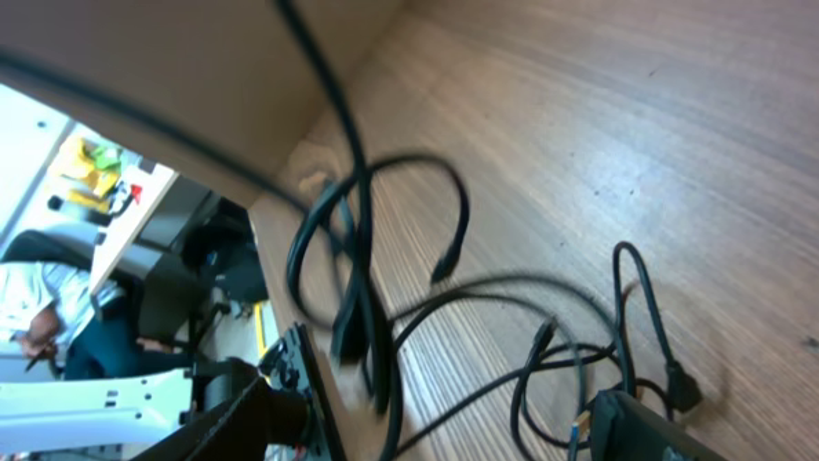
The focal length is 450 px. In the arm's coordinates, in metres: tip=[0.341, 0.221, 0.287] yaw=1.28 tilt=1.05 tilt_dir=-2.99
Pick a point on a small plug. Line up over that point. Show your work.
Small plug: pixel (684, 394)
Where the gripper would land: (694, 455)
Offset right in the picture ≈ 0.003 m
Offset up in the picture ≈ 0.041 m
Picture right, in the arm's axes = (cos(yaw), sin(yaw)) = (cos(1.28), sin(1.28)) = (0.287, 0.958)
Picture up, in the arm's axes = (-sin(yaw), cos(yaw)) = (-0.958, 0.287)
Move = offset right × picture right + offset up × picture up = 0.003 × (0.287, 0.958) + 0.041 × (-0.958, 0.287) = (-0.038, 0.015) m
Goal = tip + move = (0.341, 0.221) + (-0.038, 0.015) = (0.303, 0.236) m
Distance to move = √((-0.038)² + 0.015²) = 0.041 m
Lined up to begin with (within 0.02 m)? 0.041 ≥ 0.02, so no
